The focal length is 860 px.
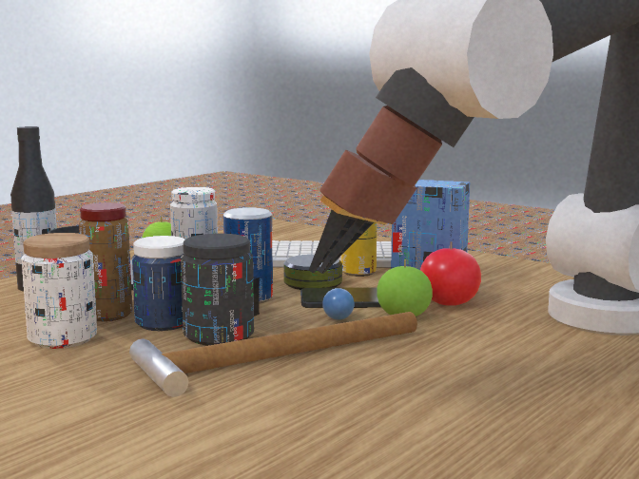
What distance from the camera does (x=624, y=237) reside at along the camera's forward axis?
1.008 meters

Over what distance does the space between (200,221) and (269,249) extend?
0.111m

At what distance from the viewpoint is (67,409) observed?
80.8 cm

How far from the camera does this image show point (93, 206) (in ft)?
3.489

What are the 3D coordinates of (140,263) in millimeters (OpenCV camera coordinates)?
(-215, 29, 1020)

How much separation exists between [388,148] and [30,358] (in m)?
0.479

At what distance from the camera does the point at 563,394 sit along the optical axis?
2.804 feet

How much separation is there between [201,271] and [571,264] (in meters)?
0.458

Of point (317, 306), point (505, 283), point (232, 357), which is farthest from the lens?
point (505, 283)

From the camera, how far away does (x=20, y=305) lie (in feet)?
3.739

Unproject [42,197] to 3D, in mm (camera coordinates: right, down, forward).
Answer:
(-387, -59, 1184)

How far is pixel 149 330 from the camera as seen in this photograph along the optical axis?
104.1cm

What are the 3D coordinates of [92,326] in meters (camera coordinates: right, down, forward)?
(-0.266, 0.102, 0.995)

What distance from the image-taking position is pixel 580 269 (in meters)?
1.070

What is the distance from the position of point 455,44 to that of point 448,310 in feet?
1.681

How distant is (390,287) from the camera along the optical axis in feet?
3.505

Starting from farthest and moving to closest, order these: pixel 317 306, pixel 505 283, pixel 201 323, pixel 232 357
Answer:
1. pixel 505 283
2. pixel 317 306
3. pixel 201 323
4. pixel 232 357

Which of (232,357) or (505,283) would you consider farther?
(505,283)

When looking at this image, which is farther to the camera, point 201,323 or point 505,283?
point 505,283

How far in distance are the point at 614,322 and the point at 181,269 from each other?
1.689 feet

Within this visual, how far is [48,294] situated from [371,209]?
41.4 cm

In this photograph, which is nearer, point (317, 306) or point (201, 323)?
point (201, 323)

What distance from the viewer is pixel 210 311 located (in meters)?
0.972
